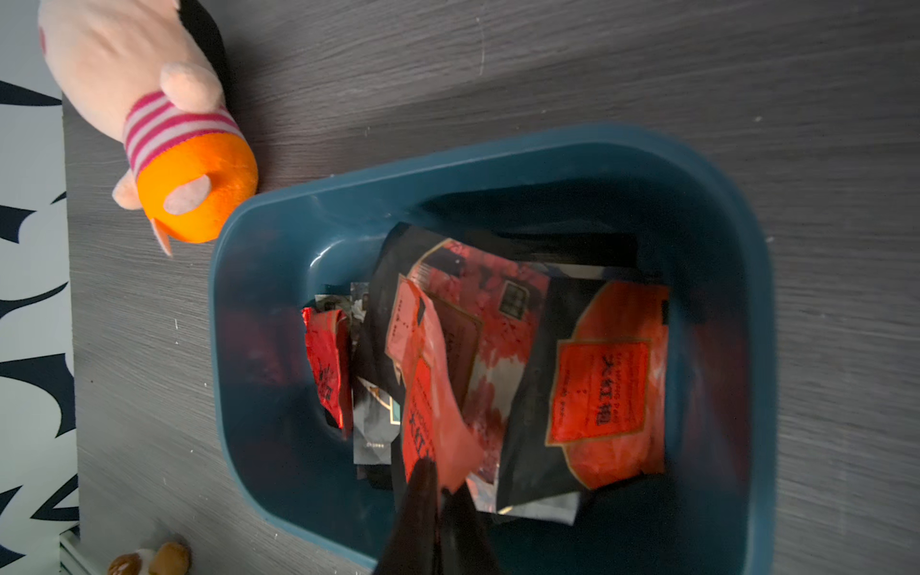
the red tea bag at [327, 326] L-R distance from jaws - Left by 6.9cm
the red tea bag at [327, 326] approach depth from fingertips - 8.9cm
